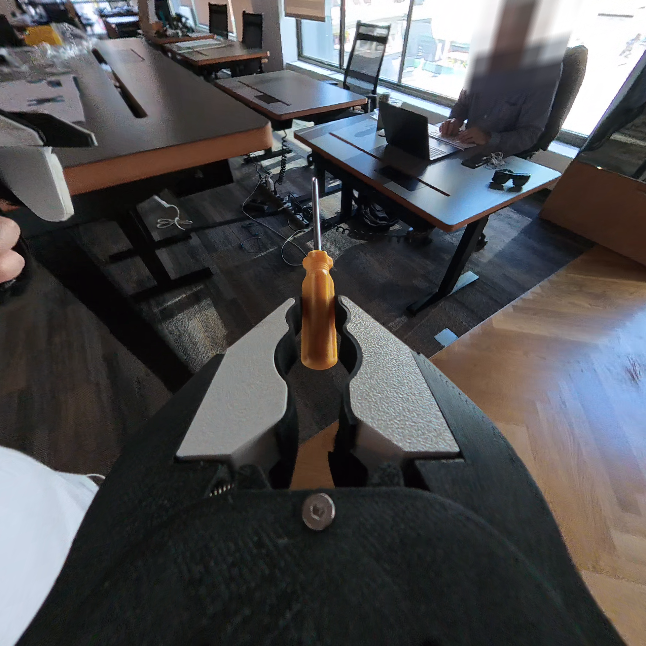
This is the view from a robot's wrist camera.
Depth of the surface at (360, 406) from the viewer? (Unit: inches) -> 3.0
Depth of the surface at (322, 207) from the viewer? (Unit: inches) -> 91.9
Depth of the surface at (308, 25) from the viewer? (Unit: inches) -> 164.6
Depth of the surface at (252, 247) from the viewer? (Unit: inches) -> 78.8
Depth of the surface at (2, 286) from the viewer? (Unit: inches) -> 7.6
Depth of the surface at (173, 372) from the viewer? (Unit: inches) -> 30.2
